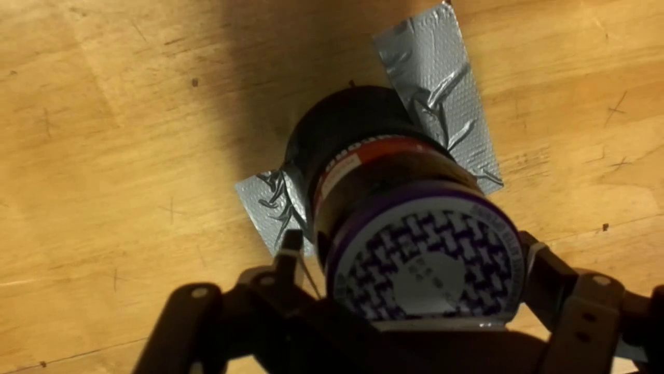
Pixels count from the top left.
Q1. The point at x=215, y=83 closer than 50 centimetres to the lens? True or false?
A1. true

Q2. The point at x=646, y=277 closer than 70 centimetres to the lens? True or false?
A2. true

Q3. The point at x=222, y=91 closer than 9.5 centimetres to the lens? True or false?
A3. false

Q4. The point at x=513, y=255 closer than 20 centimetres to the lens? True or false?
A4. true

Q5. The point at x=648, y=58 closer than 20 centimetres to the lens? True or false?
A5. false

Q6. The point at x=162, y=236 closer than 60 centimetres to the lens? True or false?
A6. true

